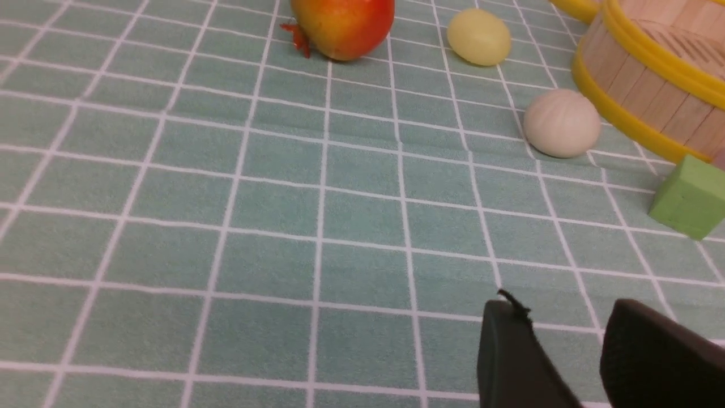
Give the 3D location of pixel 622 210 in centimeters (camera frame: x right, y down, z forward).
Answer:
(17.1, 0.0, 34.3)

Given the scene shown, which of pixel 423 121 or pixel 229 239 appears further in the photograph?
pixel 423 121

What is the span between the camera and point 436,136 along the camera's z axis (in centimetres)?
36.1

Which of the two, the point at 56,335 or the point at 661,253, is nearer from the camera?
the point at 56,335

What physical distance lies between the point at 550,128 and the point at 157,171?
257 mm

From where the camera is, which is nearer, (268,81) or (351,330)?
(351,330)

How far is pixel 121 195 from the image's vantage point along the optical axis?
265mm

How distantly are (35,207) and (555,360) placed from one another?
0.861ft

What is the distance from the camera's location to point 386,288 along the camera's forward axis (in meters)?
0.26

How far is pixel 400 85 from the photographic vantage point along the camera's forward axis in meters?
0.40

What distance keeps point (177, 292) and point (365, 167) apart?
0.453ft

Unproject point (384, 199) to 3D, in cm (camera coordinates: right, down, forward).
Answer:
(1.1, -0.7, 30.4)

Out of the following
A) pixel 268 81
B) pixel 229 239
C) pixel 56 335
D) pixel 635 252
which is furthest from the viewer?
pixel 268 81

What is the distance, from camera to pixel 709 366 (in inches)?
3.54

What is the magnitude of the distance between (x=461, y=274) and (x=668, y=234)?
16.0 centimetres

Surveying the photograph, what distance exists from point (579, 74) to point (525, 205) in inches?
7.71

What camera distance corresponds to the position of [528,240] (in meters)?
0.30

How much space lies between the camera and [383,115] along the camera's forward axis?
0.36 m

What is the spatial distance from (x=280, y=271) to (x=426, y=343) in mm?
79

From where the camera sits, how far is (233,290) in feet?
0.79

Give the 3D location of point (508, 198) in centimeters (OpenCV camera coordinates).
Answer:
(9.2, -0.8, 32.9)

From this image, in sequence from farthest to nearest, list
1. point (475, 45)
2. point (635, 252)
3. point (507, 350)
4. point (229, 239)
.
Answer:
1. point (475, 45)
2. point (635, 252)
3. point (229, 239)
4. point (507, 350)

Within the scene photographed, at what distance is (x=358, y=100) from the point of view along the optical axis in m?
0.37
